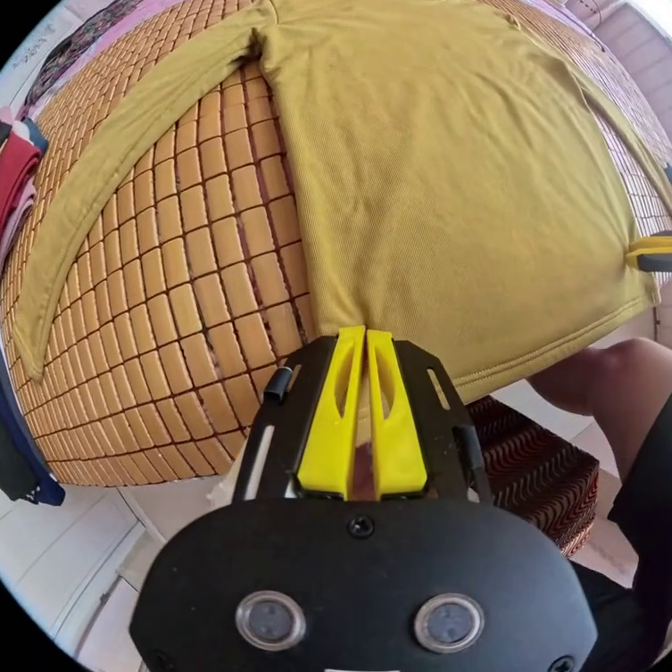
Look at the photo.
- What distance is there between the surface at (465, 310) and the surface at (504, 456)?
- 37.3 cm
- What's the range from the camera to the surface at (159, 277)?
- 19.3 cm
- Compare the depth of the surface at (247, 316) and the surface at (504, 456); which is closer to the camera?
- the surface at (247, 316)
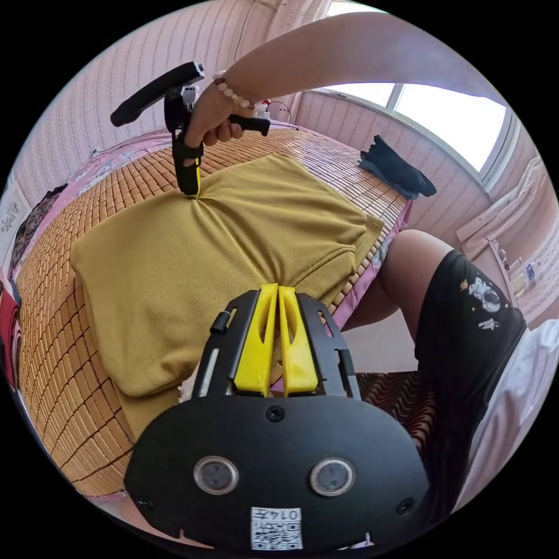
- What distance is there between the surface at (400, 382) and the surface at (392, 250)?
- 31.7 cm
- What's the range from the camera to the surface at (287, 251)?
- 22.7 cm
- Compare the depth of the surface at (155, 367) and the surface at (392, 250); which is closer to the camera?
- the surface at (155, 367)
